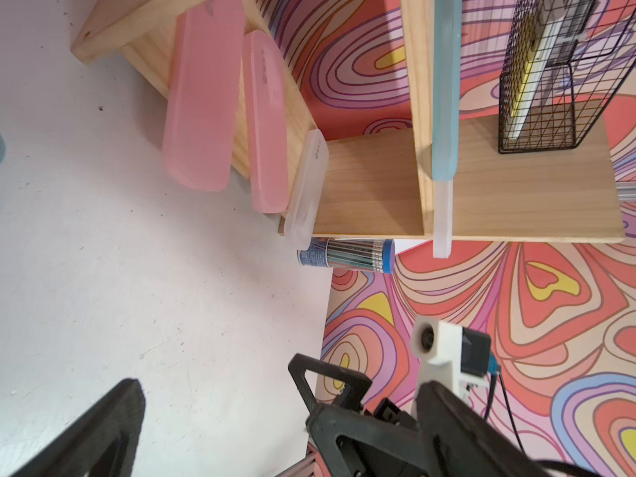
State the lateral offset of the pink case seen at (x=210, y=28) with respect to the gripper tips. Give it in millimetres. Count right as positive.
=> -76
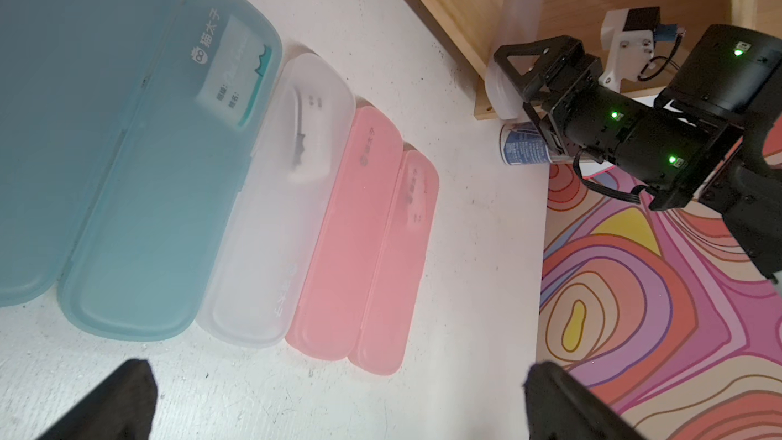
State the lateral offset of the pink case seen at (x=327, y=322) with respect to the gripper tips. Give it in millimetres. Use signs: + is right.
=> -19
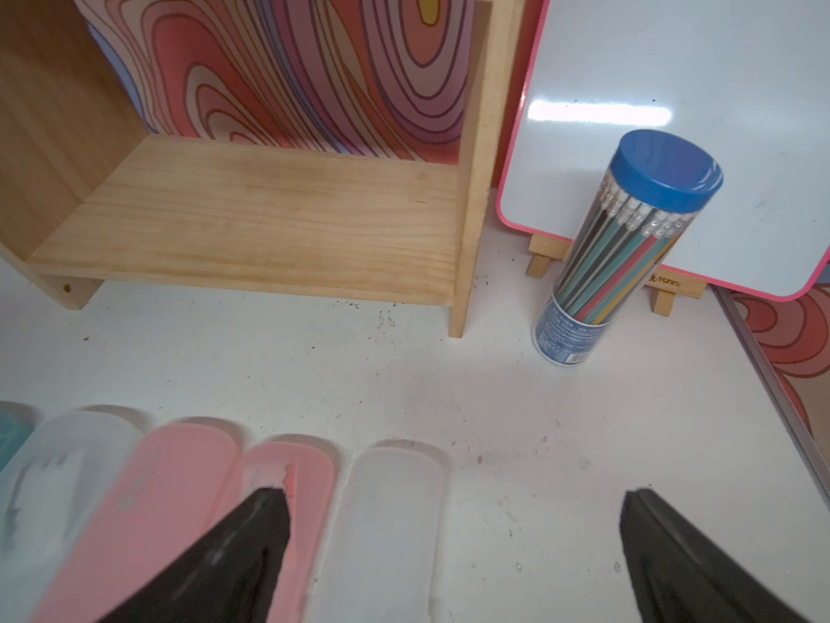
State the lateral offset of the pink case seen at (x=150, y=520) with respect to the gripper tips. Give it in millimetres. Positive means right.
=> -224
